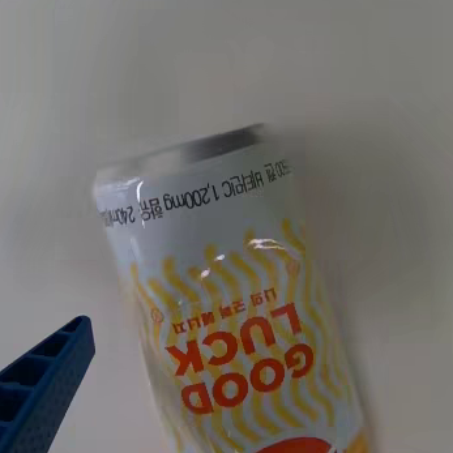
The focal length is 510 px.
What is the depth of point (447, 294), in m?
0.173
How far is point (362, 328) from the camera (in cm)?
17.3
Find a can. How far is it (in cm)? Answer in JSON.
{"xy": [238, 372], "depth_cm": 12.1}
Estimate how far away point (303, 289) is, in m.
0.128
